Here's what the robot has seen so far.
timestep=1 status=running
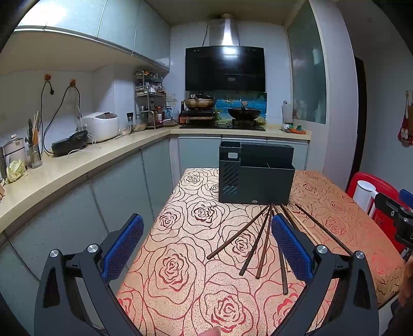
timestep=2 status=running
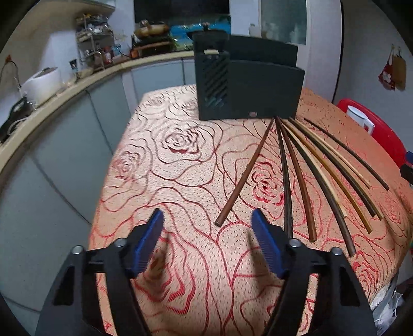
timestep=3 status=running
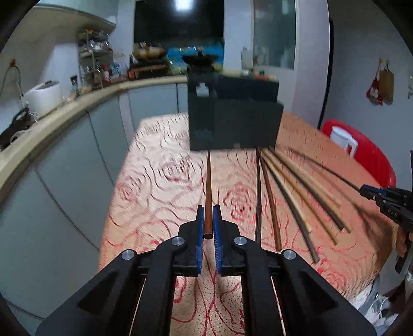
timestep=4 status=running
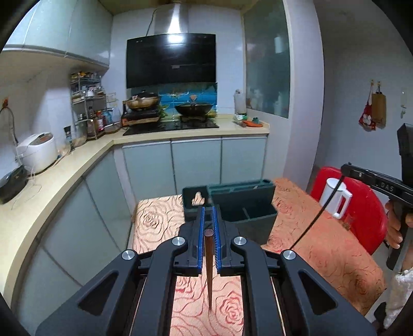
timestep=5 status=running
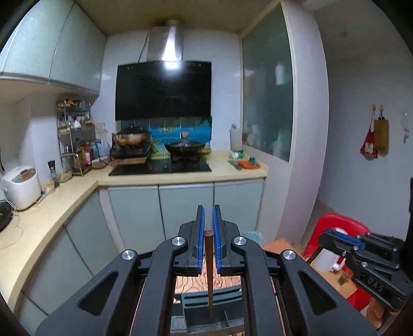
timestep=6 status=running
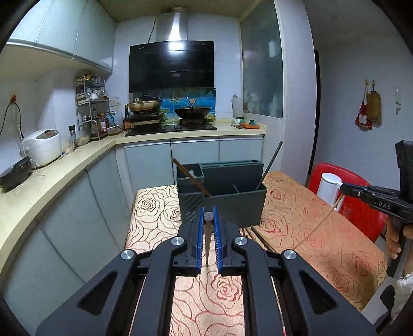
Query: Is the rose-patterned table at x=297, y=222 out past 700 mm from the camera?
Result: no
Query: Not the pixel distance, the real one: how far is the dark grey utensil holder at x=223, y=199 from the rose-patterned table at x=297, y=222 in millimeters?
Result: 250 mm
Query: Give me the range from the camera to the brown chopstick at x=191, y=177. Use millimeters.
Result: 297 mm
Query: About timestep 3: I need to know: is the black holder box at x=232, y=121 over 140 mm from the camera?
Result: yes
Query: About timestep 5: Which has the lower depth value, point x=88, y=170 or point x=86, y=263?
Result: point x=86, y=263
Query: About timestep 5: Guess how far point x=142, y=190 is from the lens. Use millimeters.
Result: 971 mm
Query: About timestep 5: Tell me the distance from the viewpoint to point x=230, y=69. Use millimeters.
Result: 1341 mm
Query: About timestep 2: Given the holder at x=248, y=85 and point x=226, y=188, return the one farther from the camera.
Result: the holder at x=248, y=85
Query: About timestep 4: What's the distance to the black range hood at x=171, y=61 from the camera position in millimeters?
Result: 1168 mm
